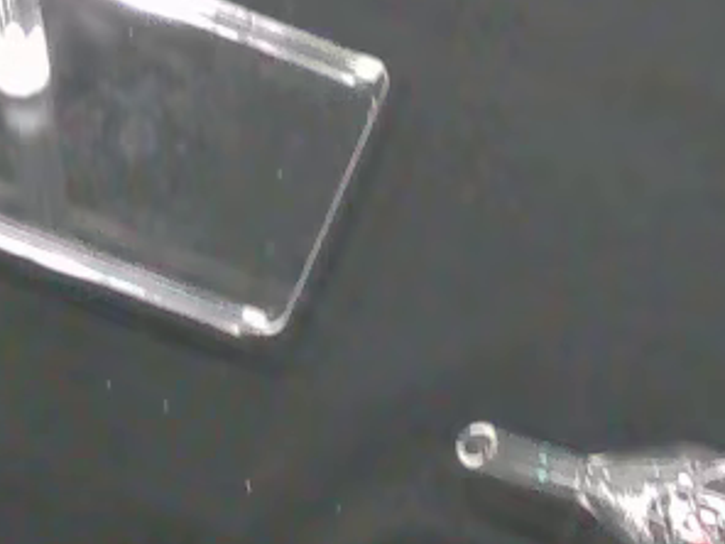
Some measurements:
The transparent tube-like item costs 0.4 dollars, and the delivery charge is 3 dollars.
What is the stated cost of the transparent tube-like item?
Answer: The transparent tube-like item costs 0.4 dollars.
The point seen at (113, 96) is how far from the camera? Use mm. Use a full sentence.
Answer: The point seen at (113, 96) appears at a camera distance of 464 mm.
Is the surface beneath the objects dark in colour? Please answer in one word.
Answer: Yes
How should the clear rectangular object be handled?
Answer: Gently, by its edges.
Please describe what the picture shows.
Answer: A clear rectangular object with rounded corners and a transparent tube-like item with a shiny, crinkled section lie on a dark surface.
